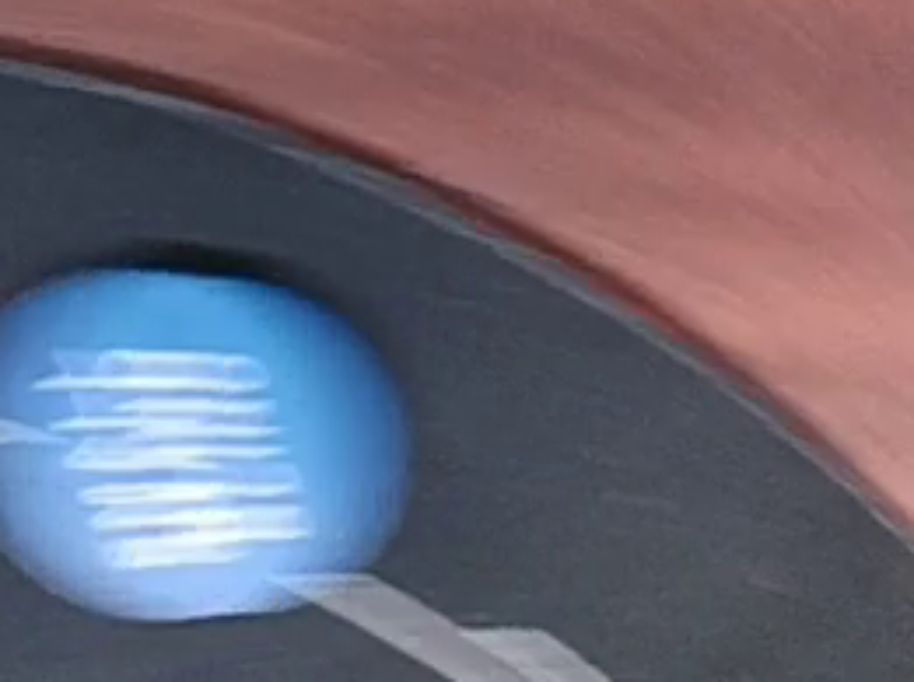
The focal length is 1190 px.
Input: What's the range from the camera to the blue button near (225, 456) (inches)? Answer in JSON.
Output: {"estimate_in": 6.0}
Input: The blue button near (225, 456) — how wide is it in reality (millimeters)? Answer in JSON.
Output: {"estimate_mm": 48}
